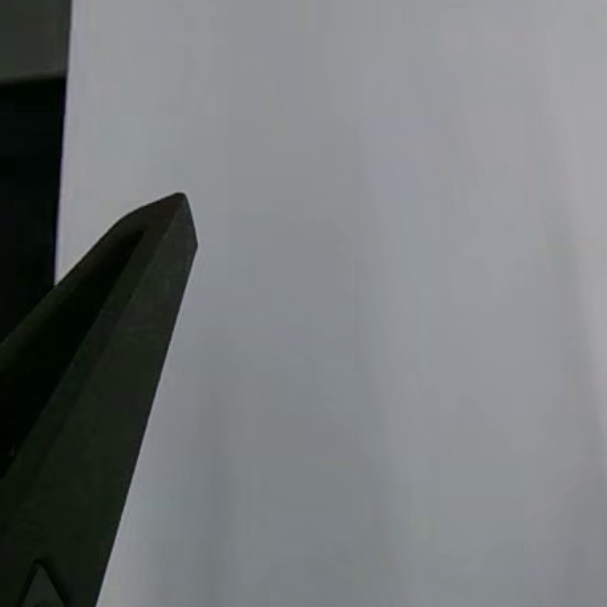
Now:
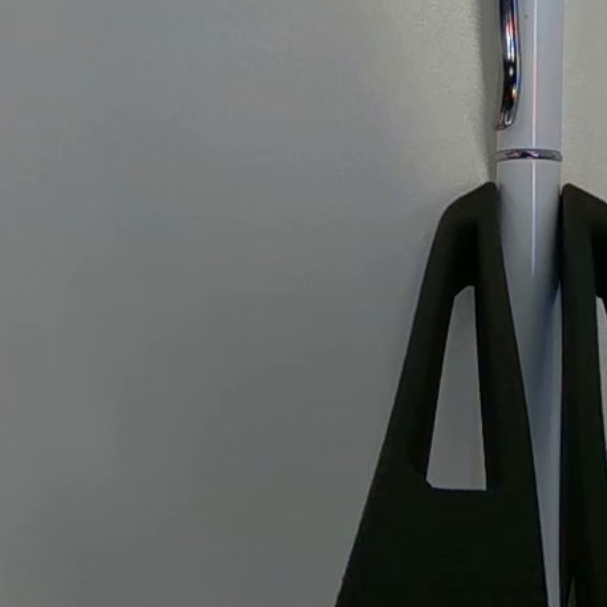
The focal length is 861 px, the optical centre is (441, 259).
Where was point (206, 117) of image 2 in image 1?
[434, 44]
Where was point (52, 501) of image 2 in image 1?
[349, 167]
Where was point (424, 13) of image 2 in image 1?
[524, 19]
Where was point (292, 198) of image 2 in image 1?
[463, 74]
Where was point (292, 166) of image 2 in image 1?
[465, 63]
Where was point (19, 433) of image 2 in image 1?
[341, 141]
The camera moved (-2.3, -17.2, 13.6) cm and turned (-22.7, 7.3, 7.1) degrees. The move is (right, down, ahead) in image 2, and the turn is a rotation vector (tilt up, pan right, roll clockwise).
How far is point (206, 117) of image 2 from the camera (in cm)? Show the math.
Same point in image 1: (434, 44)
Lens distortion: small
With the camera's turn undone = (434, 44) rotated by (22.7, -7.3, -7.1) degrees = (252, -378)
Parallax in y = -378 - 117 = -495 px
Pixels from centre = -378 - 259 = -637 px
Depth = (focal length × move down - pixels from centre × move ahead) / parallax = (861 × (-17.2) - (-637) × 13.6) / (-495) = (-14809.2 - (-8663.2)) / (-495) = -6146 / (-495) = 12.4 cm
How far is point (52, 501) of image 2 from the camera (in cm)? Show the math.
Same point in image 1: (349, 167)
Lens distortion: small
With the camera's turn undone = (349, 167) rotated by (22.7, -7.3, -7.1) degrees = (178, -199)
Parallax in y = -199 - 501 = -700 px
Pixels from centre = -199 - 259 = -458 px
Depth = (focal length × move down - pixels from centre × move ahead) / parallax = (861 × (-17.2) - (-458) × 13.6) / (-700) = (-14809.2 - (-6228.8)) / (-700) = -8580.4 / (-700) = 12.3 cm
